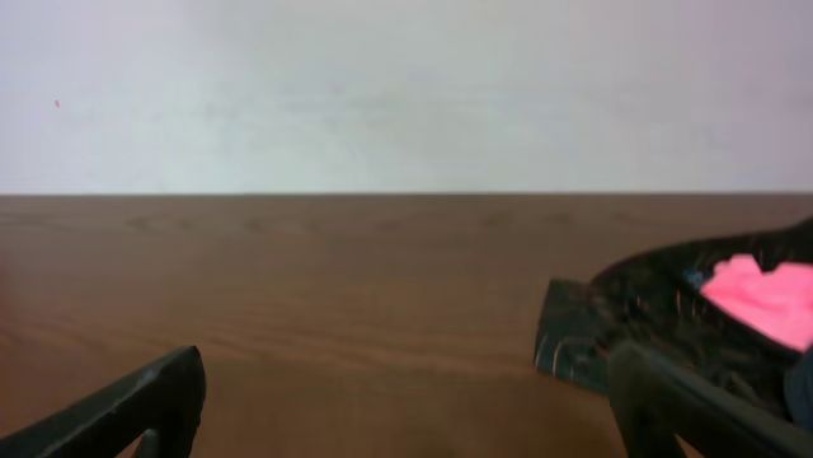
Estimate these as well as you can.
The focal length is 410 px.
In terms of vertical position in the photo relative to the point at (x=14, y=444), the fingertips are further up.
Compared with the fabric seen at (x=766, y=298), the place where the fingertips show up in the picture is lower.
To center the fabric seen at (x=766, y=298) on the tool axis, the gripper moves 312 millimeters right and 130 millimeters down.
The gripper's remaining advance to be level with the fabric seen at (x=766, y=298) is 225 millimeters.
